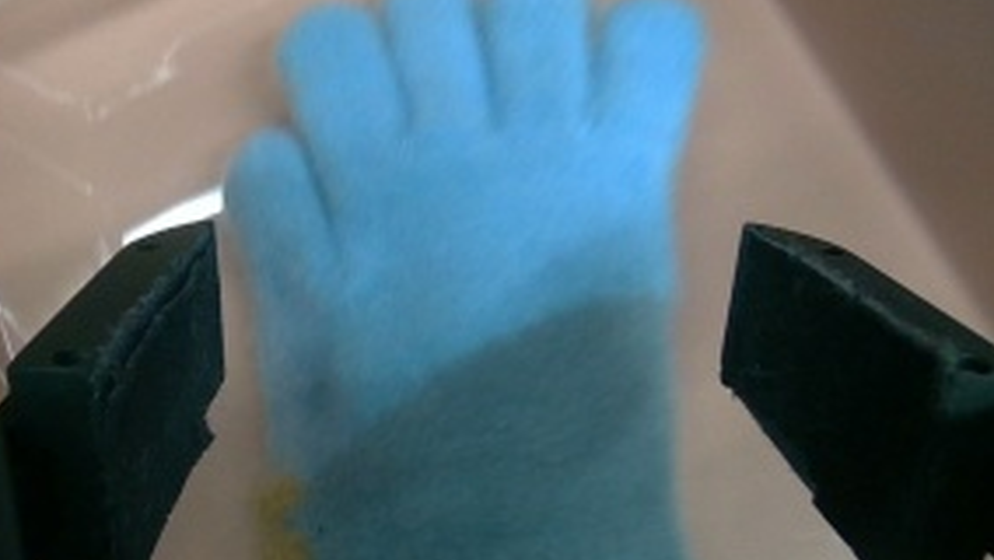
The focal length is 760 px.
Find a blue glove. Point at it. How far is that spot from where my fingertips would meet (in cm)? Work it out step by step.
Where the fingertips would meet: at (474, 274), depth ≈ 11.4 cm
Blue glove: at (463, 292), depth ≈ 12.7 cm
Ahead = object depth − fingertip depth = 12.7 − 11.4 = 1.3 cm
Right of the fingertips ≈ -0.1 cm
Down from the fingertips ≈ 0.4 cm
Distance = √(ahead² + right² + down²) = √(1.3² + (-0.1)² + 0.4²) = 1.4 cm
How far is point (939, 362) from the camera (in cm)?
6.8
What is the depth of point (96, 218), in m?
0.16
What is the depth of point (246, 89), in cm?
16.6
